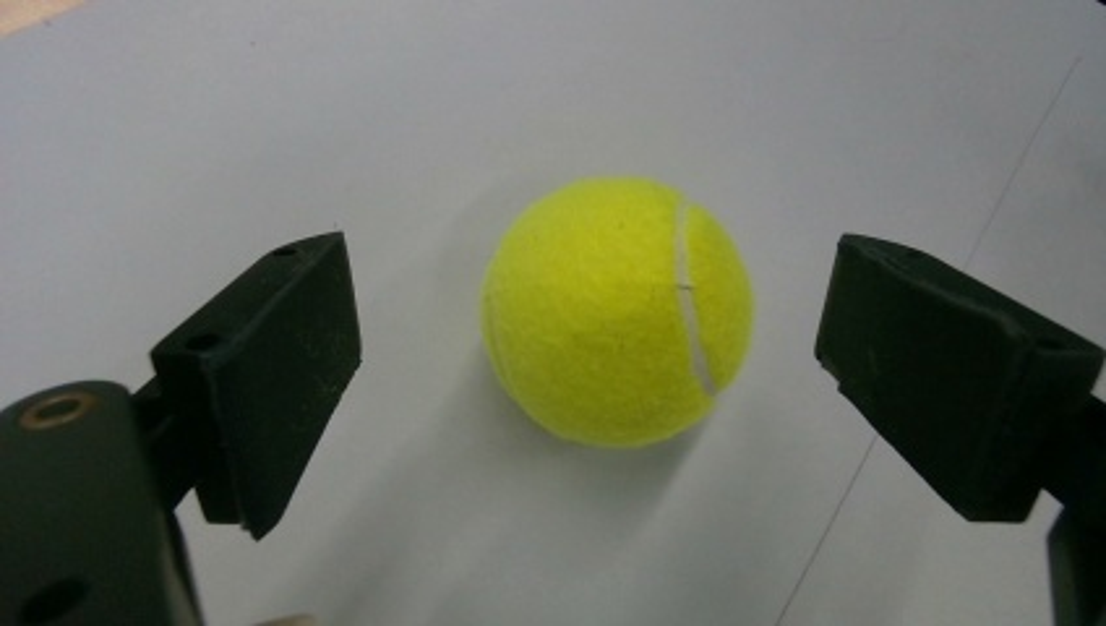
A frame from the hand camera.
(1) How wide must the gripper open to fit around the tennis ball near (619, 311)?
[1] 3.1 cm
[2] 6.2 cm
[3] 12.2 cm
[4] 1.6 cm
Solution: 2
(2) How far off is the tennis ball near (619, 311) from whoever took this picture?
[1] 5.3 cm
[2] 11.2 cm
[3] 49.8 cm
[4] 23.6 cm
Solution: 2
